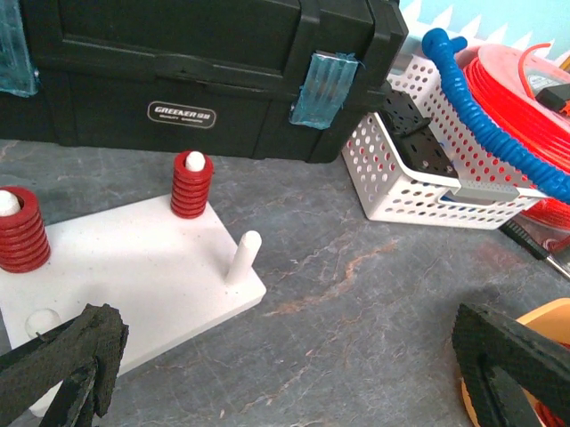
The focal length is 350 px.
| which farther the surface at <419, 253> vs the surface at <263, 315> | The surface at <419, 253> |
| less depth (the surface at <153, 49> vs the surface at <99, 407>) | The surface at <99, 407> |
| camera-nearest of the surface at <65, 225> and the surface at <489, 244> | The surface at <65, 225> |
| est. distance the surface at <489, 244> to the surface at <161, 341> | 38.9 cm |
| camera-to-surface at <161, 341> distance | 22.7 cm |
